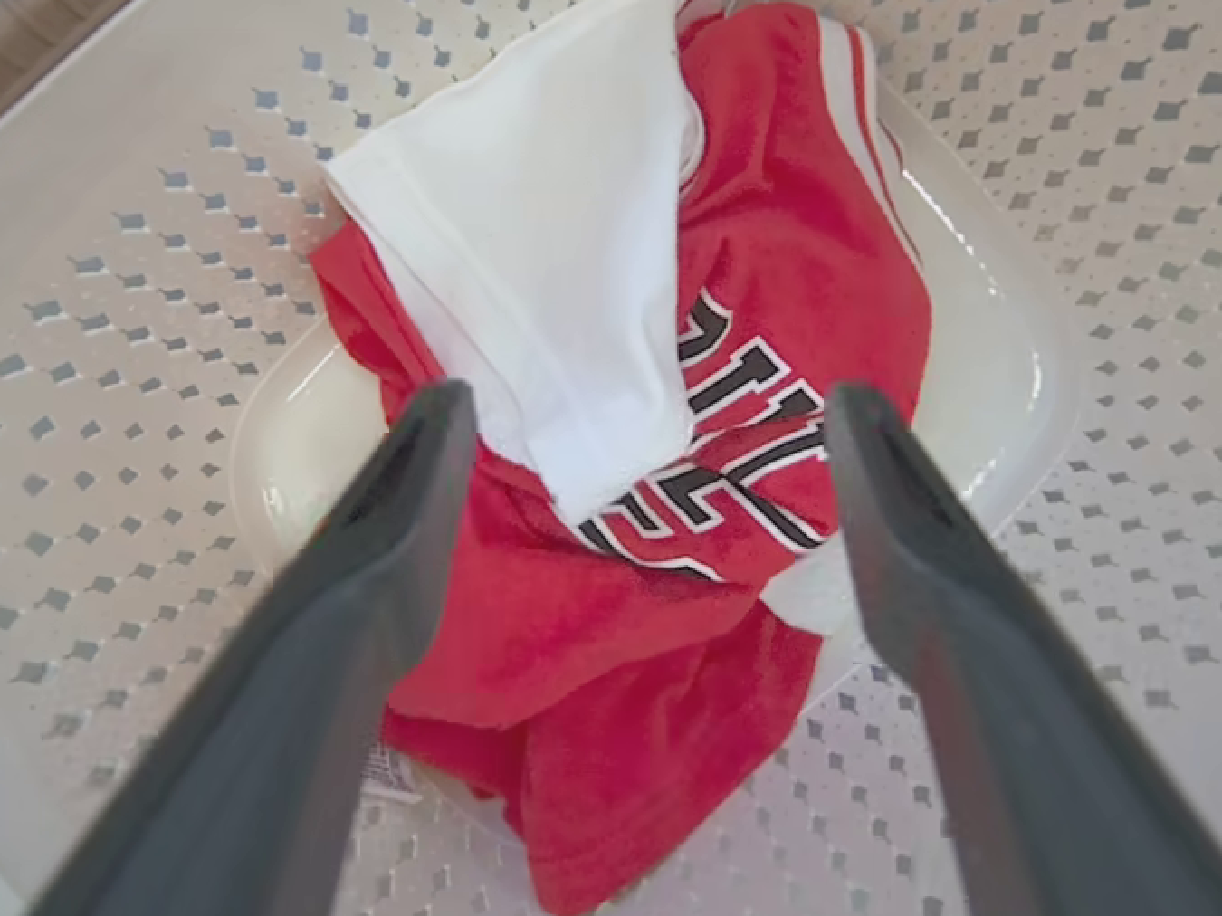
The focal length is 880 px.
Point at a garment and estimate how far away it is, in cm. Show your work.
Location: (665, 699)
Edges: (530, 871), (848, 29)
Size in the image = √((848 - 530)² + (871 - 29)²) = 900 px
Real size ≈ 21.9 cm
Depth = focal length · real size / size in the image = 880 · 21.9 / 900 = 21.4 cm
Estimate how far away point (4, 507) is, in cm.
18.2
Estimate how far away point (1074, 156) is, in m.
0.213
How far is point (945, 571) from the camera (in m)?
0.077
